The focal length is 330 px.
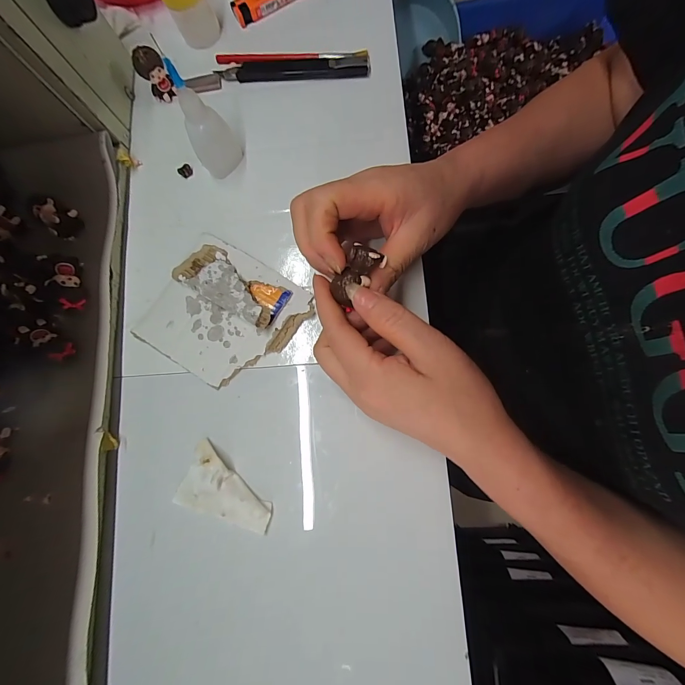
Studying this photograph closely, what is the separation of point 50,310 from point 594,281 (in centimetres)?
38.6

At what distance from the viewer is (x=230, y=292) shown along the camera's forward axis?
0.867 feet

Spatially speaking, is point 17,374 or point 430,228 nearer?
point 430,228

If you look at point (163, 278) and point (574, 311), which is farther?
point (163, 278)

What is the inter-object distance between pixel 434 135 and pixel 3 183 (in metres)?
0.66

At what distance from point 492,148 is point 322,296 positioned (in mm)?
172

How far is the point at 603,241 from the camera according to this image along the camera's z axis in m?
0.19

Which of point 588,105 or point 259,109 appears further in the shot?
point 259,109

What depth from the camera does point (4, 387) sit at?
245 millimetres

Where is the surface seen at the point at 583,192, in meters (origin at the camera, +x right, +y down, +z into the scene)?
(0.147, -0.092, 0.202)

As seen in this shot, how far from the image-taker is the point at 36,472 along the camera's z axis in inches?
9.95

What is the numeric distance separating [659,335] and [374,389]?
0.15 m

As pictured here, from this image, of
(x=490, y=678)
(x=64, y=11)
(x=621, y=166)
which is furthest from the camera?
(x=490, y=678)

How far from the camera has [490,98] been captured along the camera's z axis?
0.64 meters

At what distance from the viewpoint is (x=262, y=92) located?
0.31 meters

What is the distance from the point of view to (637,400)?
17.9cm

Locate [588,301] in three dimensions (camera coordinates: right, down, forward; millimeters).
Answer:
(154, -26, 206)

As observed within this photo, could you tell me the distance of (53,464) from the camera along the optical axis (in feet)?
0.85

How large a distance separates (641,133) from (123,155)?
37.2 cm

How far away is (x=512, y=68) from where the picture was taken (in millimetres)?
674

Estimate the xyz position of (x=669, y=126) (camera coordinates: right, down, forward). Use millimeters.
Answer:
(158, -104, 159)

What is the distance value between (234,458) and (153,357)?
10.6 centimetres

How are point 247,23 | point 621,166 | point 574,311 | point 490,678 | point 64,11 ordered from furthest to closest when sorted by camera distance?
point 490,678 → point 247,23 → point 64,11 → point 574,311 → point 621,166
